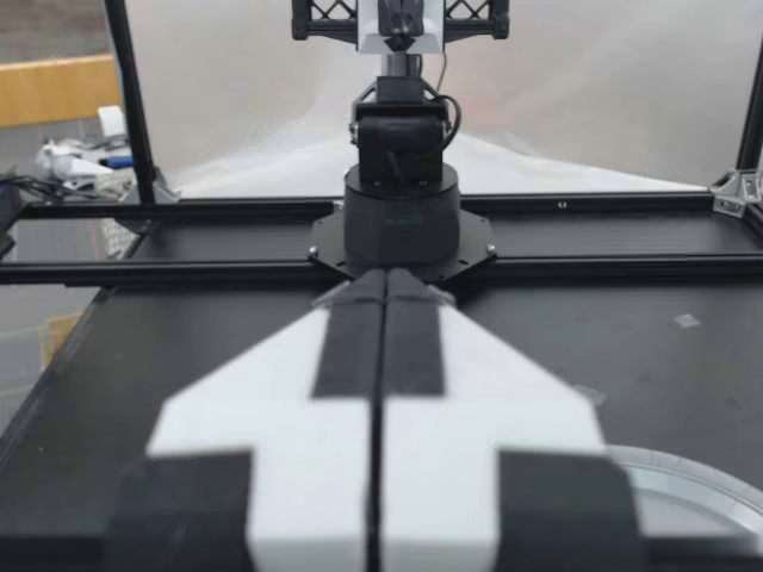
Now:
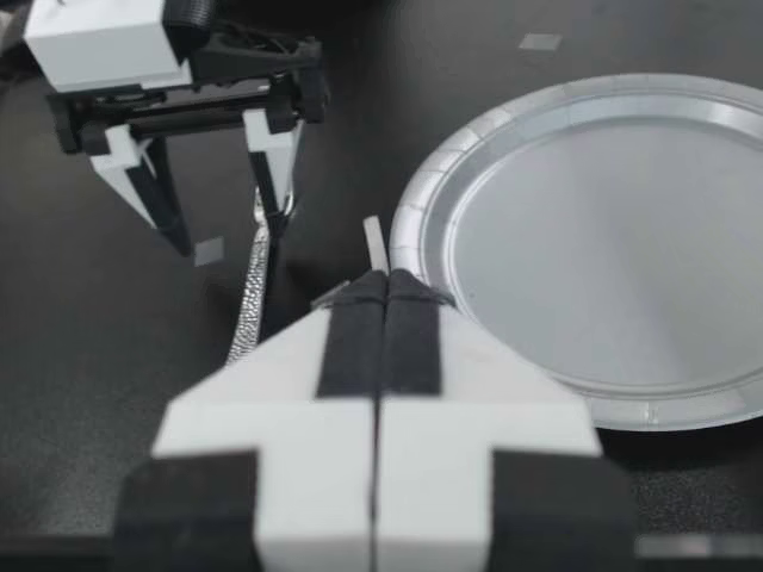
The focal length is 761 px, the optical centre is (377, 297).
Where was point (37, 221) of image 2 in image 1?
[104, 434]
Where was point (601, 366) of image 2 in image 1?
out of view
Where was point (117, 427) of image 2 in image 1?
out of view
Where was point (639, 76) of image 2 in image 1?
[674, 459]
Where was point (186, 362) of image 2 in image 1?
out of view
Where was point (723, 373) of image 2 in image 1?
out of view
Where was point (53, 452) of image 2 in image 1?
out of view
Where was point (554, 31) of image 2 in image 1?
[602, 389]
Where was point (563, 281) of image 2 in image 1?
out of view
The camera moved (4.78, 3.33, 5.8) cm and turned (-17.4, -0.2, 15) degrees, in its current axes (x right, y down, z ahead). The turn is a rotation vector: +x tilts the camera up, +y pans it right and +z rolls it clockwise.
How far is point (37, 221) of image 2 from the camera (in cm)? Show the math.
In image 1: (104, 434)
Lens distortion: small
Corrected for the turn = (104, 434) rotated by (17.4, 0.2, -15) degrees = (127, 268)
Parallax in x = 127 - 37 = 90 px
Pixels from centre = 127 - 377 = -250 px
Depth = (focal length * move right - pixels from centre * move ahead) / parallax = (761 * 4.78 - (-250) * 5.8) / 90 = (3637.58 - (-1450)) / 90 = 5087.58 / 90 = 56.5 cm
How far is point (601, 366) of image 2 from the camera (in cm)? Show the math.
In image 1: out of view, so can't triangulate
Depth ≈ 36.4 cm
